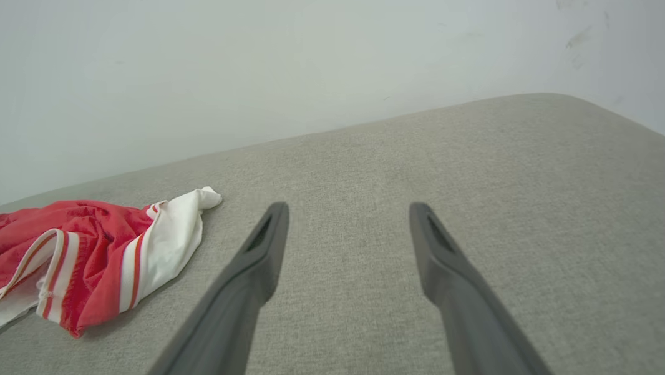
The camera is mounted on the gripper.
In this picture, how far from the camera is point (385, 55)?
0.560 metres

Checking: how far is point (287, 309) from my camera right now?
0.206 metres

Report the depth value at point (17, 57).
0.583 metres

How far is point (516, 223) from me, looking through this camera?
0.224 metres

